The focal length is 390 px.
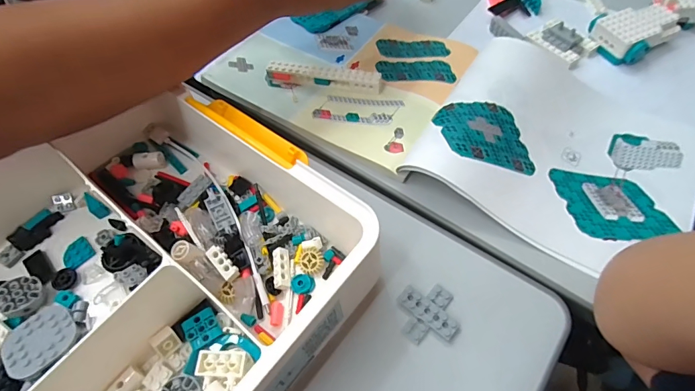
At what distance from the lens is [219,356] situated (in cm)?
27.2

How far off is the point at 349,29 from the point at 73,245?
0.378m

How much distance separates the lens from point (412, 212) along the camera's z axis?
0.350 meters

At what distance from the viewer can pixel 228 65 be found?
0.468 m

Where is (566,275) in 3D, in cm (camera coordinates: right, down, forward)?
(17.2, 6.3, 30.8)

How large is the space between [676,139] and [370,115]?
0.959ft

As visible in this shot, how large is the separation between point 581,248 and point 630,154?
120mm

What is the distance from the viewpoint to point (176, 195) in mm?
358

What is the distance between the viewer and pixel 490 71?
15.16 inches

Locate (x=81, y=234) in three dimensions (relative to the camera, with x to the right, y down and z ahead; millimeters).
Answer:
(-237, 34, 349)

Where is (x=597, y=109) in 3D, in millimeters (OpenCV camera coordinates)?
(254, -88, 398)

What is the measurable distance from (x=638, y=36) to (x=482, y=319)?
35.4cm

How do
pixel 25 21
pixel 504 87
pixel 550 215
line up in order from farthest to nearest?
pixel 504 87 > pixel 550 215 > pixel 25 21

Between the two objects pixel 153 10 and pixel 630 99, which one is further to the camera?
pixel 630 99

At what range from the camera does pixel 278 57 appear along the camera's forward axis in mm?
474

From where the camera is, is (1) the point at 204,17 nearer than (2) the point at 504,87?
Yes

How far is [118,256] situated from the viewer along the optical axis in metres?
0.324

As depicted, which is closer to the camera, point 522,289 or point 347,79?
point 522,289

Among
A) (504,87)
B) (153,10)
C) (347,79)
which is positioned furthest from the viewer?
(347,79)

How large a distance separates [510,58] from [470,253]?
0.211 metres

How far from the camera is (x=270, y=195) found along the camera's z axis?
1.147 feet

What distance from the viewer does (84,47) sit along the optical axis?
0.283m

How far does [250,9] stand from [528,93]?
270 mm
